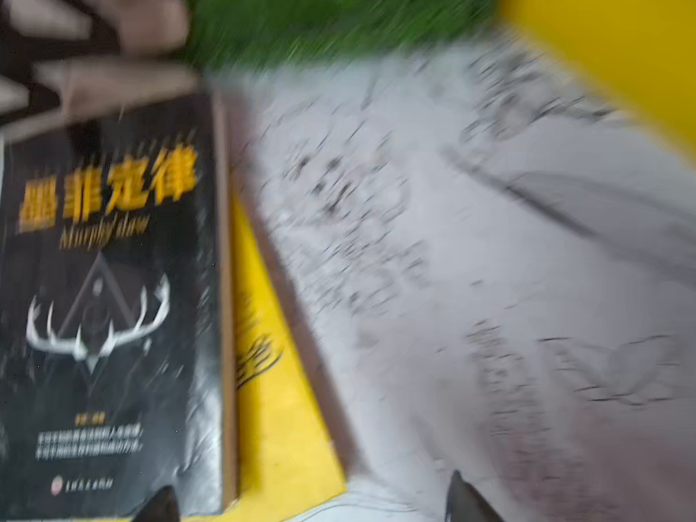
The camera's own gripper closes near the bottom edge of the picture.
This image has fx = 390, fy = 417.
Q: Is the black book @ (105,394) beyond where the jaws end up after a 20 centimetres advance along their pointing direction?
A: no
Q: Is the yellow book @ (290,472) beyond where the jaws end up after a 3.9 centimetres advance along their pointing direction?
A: yes
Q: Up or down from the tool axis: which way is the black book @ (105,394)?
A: In the gripper frame, pointing straight at the black book @ (105,394) requires the gripper to move down.
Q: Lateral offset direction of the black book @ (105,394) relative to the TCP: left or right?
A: Left, judging by the image.
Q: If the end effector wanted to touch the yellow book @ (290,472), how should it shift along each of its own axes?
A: Go 0.9 centimetres left, 7.5 centimetres down and 7.1 centimetres forward.
